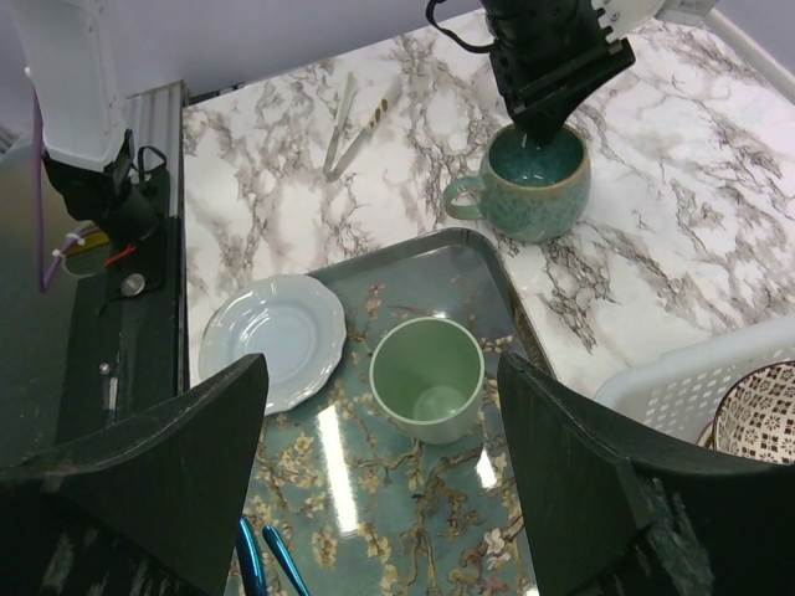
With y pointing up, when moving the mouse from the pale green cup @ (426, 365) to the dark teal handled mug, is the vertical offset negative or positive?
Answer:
positive
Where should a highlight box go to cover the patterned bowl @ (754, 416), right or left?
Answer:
right
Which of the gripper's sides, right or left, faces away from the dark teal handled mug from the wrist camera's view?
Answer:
left
